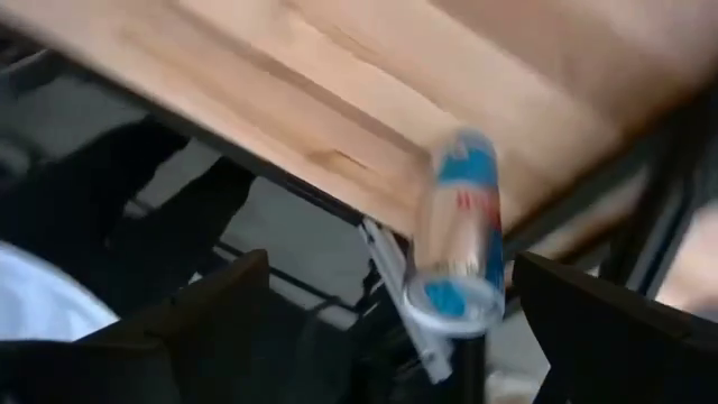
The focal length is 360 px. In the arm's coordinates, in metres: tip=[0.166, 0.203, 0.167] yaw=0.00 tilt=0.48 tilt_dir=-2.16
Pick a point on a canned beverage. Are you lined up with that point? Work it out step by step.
Canned beverage: pixel (454, 271)
Where the gripper would land: (457, 53)
Gap right in the picture: about 0.021 m
Gap up in the picture: about -0.062 m
Picture right, in the arm's axes = (cos(yaw), sin(yaw)) = (cos(0.00), sin(0.00)) = (1.000, 0.000)
Picture up, in the arm's axes = (-sin(yaw), cos(yaw)) = (0.000, 1.000)
Move = gap right * picture right + gap up * picture up = 0.021 * (1.000, 0.000) + (-0.062) * (0.000, 1.000) = (0.021, -0.062) m
Target = tip + move = (0.166, 0.203) + (0.021, -0.062) = (0.187, 0.141) m
Length of the move = sqrt(0.021^2 + (-0.062)^2) = 0.065 m
Lined up (within 0.02 m)? 0.065 >= 0.02, so no
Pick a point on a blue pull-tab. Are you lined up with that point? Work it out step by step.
Blue pull-tab: pixel (442, 292)
Where the gripper would land: (457, 53)
Gap right in the picture: about 0.017 m (measured parallel to the ground, though from here the point appears left of the landing spot)
Gap up in the picture: about -0.075 m
Picture right, in the arm's axes = (cos(yaw), sin(yaw)) = (cos(0.00), sin(0.00)) = (1.000, 0.000)
Picture up, in the arm's axes = (-sin(yaw), cos(yaw)) = (0.000, 1.000)
Move = gap right * picture right + gap up * picture up = 0.017 * (1.000, 0.000) + (-0.075) * (0.000, 1.000) = (0.017, -0.075) m
Target = tip + move = (0.166, 0.203) + (0.017, -0.075) = (0.183, 0.128) m
Length of the move = sqrt(0.017^2 + (-0.075)^2) = 0.077 m
Lined up (within 0.02 m)? 0.077 >= 0.02, so no
